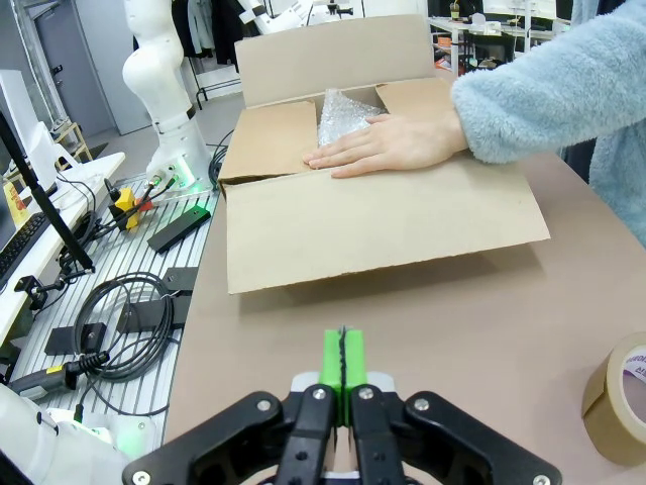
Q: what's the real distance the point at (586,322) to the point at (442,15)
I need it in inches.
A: That's roughly 165.5 in.
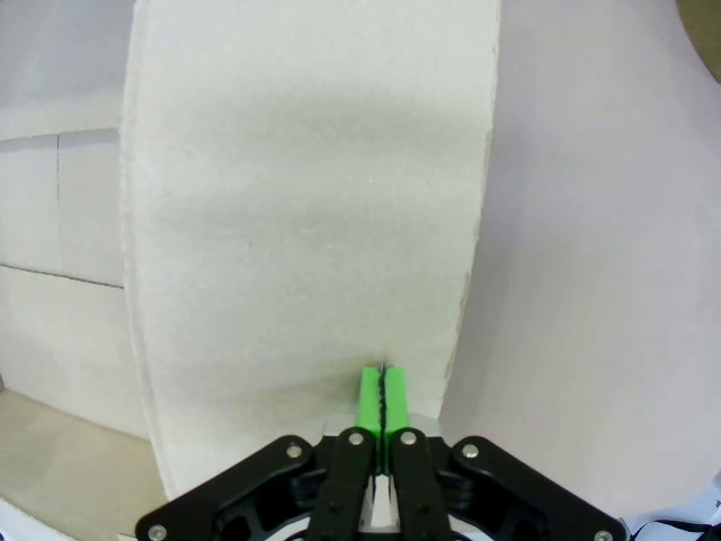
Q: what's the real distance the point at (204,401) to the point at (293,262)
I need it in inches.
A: That's roughly 2.4 in.
